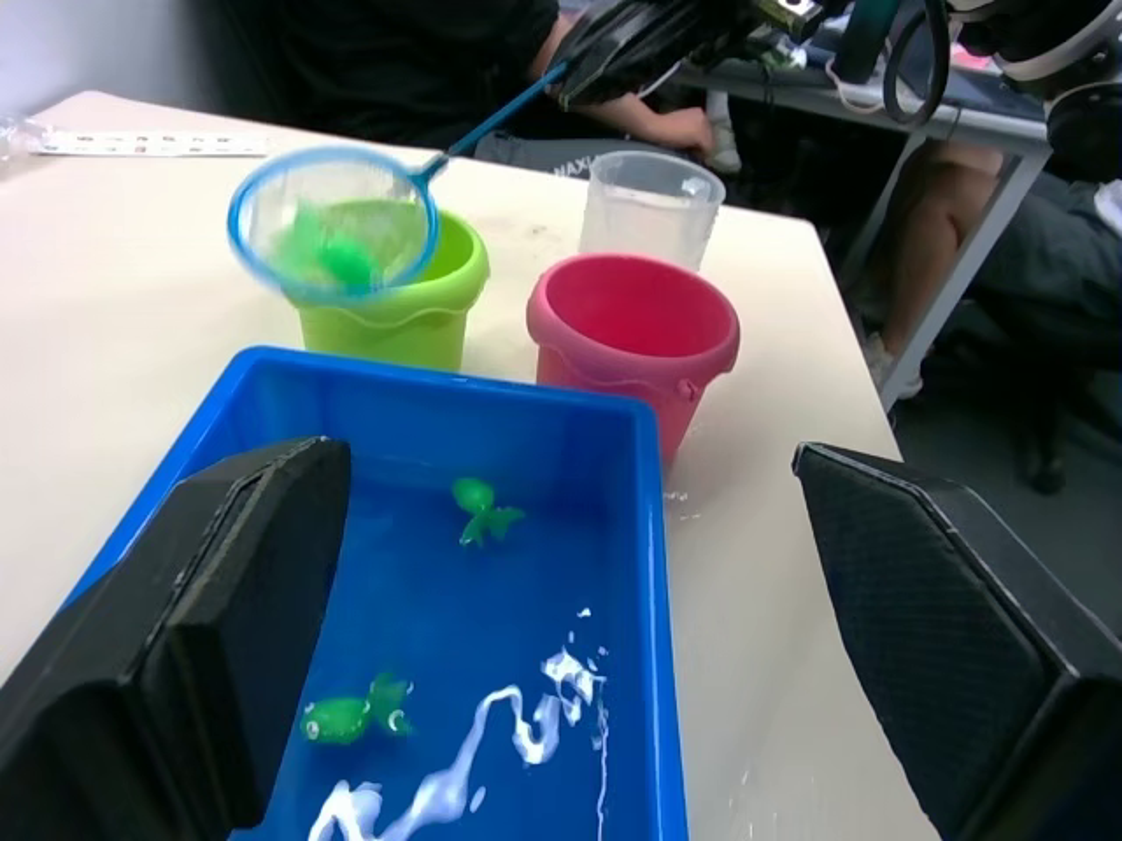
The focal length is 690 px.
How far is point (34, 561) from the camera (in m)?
0.287
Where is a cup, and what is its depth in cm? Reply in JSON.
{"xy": [653, 205], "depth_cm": 41.0}
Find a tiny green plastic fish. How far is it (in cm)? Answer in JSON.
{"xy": [474, 494], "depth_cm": 32.1}
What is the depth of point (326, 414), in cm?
32.0
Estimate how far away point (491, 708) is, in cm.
25.8
